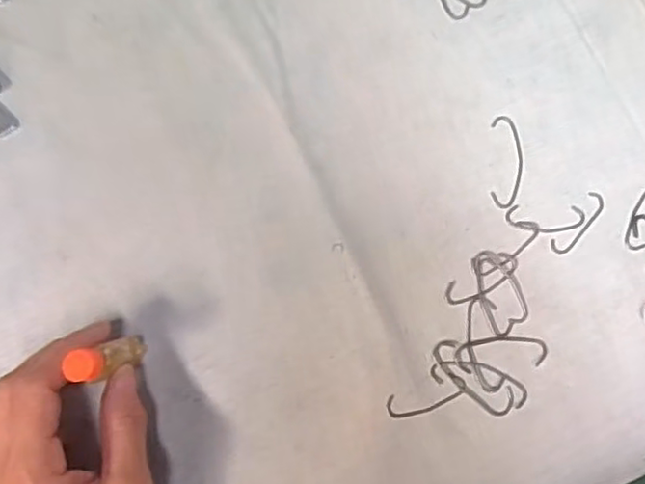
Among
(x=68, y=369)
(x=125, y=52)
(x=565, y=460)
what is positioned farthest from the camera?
(x=125, y=52)

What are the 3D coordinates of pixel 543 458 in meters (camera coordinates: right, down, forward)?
(0.111, 0.109, 0.319)

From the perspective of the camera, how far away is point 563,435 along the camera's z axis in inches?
12.59

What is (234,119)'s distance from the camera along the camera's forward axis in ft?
1.137

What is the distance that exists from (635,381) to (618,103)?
0.146 meters

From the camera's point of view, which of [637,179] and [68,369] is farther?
[637,179]

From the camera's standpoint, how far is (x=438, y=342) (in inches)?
12.87

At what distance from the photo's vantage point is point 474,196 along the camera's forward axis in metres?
0.335

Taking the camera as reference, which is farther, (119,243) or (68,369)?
(119,243)

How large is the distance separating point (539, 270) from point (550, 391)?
0.202 feet

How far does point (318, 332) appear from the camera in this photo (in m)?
0.329

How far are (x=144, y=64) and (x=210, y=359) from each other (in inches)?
6.33

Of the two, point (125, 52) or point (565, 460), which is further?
point (125, 52)

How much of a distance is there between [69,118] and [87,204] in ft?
0.155

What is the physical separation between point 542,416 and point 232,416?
15.5 cm

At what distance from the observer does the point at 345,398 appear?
324 mm

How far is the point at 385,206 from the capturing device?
33.6cm

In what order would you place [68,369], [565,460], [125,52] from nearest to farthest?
[68,369] < [565,460] < [125,52]

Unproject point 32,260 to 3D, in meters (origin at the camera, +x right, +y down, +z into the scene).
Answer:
(-0.150, 0.010, 0.343)

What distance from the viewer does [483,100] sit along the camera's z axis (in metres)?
0.341

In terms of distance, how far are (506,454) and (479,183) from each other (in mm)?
138

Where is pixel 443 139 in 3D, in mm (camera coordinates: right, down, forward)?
(65, -54, 340)

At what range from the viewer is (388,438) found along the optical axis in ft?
1.050
